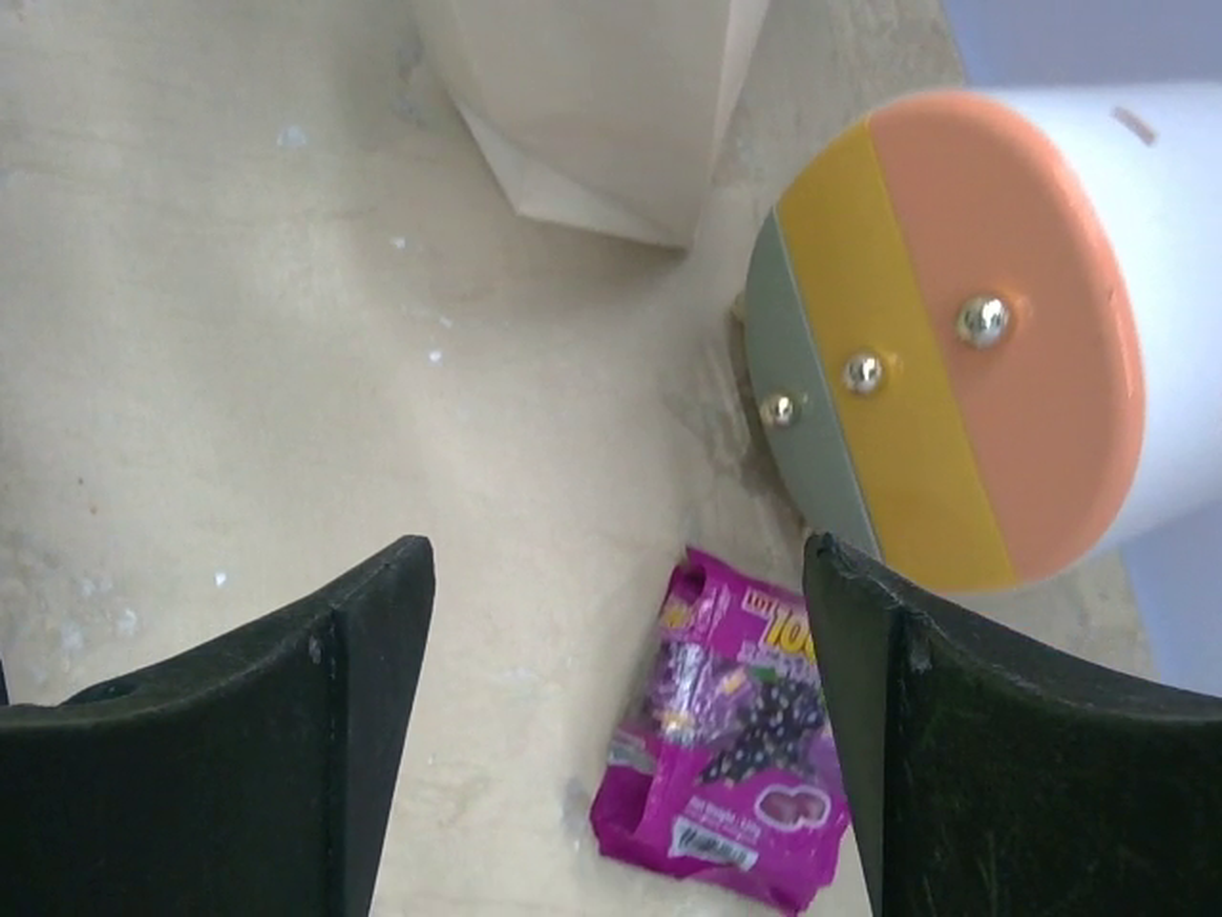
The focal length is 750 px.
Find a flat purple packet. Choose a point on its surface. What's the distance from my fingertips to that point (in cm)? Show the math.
Where the fingertips would meet: at (618, 548), depth ≈ 15.0 cm
Flat purple packet: at (736, 736), depth ≈ 38.6 cm
Forward = object depth − fingertip depth = 38.6 − 15.0 = 23.6 cm
Right of the fingertips ≈ 5.9 cm
Down from the fingertips ≈ 12.2 cm
Total distance = √(forward² + right² + down²) = √(23.6² + 5.9² + 12.2²) = 27.2 cm
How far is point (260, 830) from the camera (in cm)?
7.9
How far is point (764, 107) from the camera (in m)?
0.540
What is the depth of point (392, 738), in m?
0.122
